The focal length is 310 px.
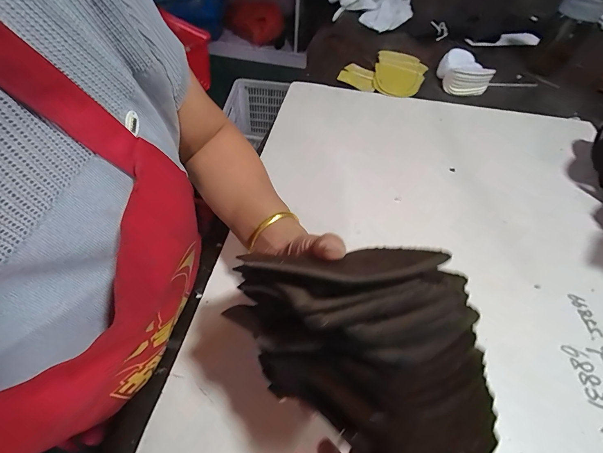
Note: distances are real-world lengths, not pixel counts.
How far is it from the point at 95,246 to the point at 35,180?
46 millimetres

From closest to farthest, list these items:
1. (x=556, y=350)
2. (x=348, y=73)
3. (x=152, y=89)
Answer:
1. (x=152, y=89)
2. (x=556, y=350)
3. (x=348, y=73)

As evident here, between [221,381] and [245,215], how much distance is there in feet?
0.541

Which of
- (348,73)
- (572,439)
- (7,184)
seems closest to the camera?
(7,184)

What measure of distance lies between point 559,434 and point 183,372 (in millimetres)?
362

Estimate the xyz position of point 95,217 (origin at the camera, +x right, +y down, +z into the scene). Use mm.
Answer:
(-123, -6, 183)

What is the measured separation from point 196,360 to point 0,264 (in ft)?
0.669

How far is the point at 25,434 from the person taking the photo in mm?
169

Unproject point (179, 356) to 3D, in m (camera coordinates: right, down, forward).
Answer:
(-0.124, 0.131, 0.314)

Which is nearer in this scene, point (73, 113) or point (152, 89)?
point (73, 113)

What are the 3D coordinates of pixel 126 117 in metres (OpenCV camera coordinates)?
(-0.112, -0.070, 0.198)

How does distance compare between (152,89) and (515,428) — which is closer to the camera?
(152,89)

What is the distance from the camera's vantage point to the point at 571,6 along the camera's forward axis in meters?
0.639

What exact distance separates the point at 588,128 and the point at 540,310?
44.8cm

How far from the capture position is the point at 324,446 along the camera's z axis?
0.709 ft

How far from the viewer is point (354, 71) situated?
0.669 m

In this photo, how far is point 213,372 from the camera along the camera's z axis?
30.6 cm

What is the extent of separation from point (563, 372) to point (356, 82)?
580 mm

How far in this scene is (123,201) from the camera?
0.197 m

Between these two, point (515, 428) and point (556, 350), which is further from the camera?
point (556, 350)

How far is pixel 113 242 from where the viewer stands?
7.55 inches

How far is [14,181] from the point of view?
0.150 metres

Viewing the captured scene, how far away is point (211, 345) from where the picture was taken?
0.320 meters
